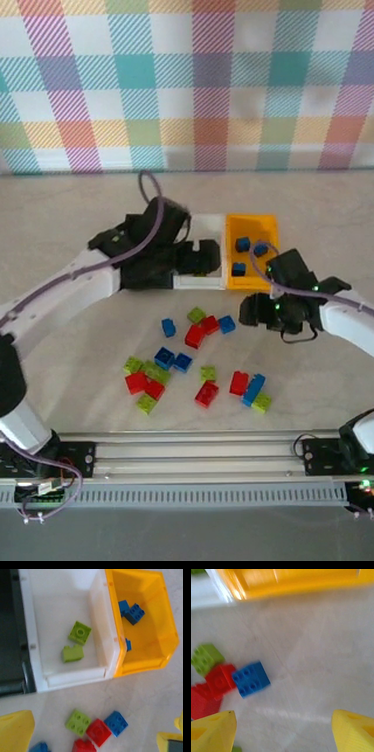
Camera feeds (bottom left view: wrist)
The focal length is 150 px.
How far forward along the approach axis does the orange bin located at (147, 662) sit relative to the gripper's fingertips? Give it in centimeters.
18.0cm.
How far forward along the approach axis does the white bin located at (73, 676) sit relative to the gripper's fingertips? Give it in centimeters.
12.6cm.
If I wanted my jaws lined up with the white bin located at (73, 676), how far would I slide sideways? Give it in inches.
Left 1.9in.
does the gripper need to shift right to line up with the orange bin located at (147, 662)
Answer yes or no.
Yes.
